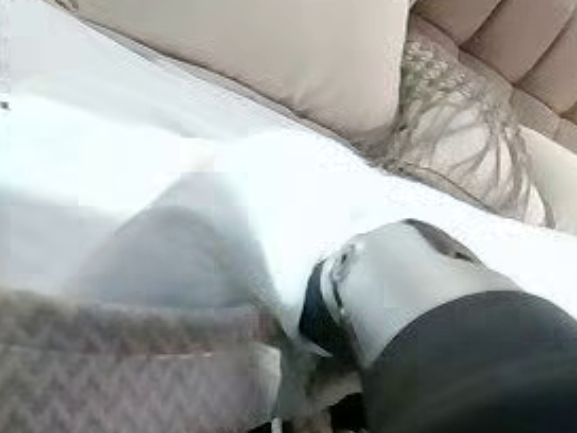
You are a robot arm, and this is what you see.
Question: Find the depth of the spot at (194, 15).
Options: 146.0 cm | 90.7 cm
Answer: 90.7 cm

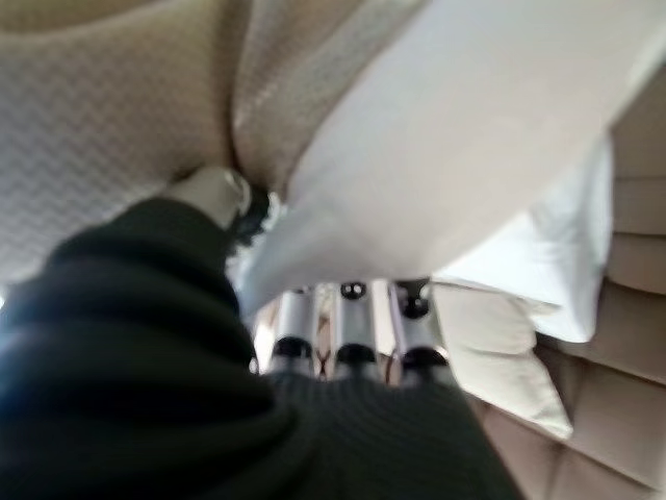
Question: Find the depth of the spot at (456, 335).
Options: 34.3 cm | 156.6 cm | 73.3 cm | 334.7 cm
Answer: 73.3 cm

